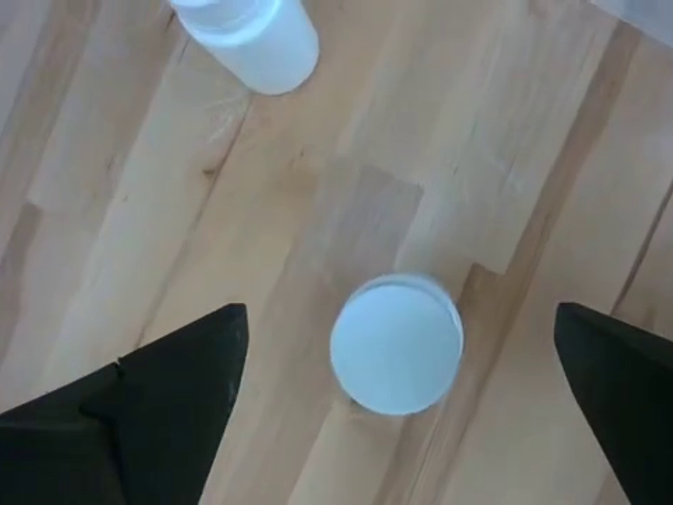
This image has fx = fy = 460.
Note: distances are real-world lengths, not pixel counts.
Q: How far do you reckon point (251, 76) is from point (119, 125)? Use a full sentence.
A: Going straight from point (251, 76) to point (119, 125) covers 7.9 cm.
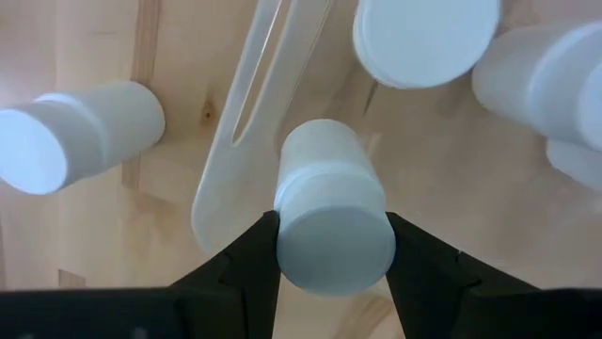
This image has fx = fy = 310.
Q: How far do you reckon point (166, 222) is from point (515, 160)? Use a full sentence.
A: Going straight from point (166, 222) to point (515, 160) covers 22.3 cm.
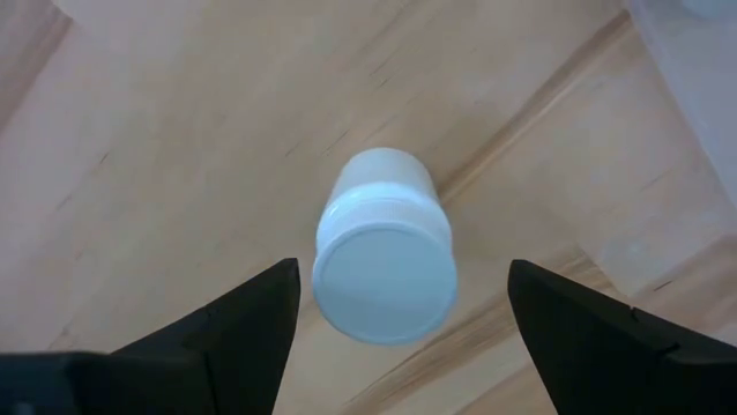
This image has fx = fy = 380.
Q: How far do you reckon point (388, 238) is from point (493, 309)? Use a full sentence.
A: Going straight from point (388, 238) to point (493, 309) covers 11.1 cm.
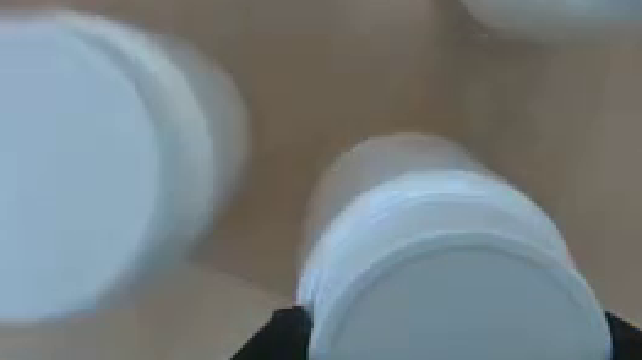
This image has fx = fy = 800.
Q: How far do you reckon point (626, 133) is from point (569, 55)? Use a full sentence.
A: Going straight from point (626, 133) to point (569, 55) covers 2.2 cm.
